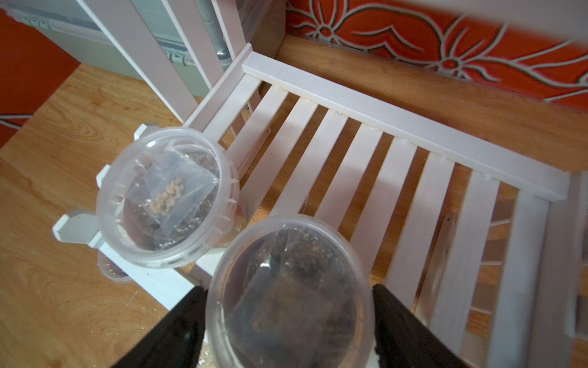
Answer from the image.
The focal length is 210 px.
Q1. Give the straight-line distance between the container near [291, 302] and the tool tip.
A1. Approximately 10 mm

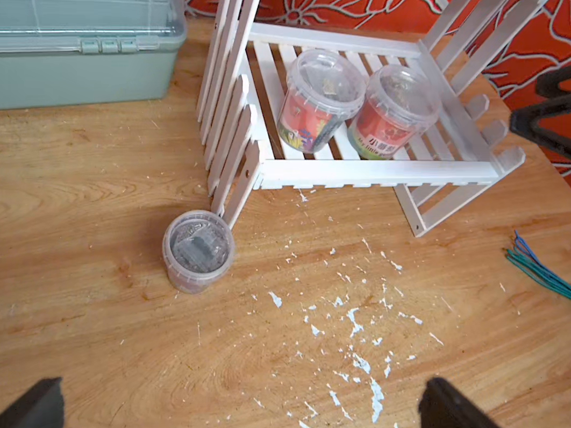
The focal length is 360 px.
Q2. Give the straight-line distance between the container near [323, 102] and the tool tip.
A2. Approximately 241 mm

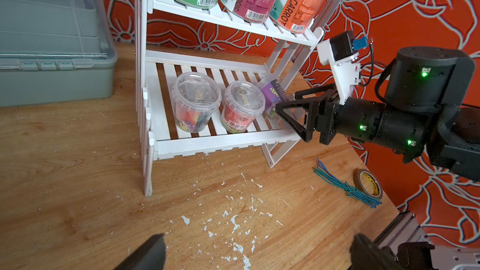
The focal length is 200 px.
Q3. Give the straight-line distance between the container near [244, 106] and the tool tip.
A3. Approximately 239 mm

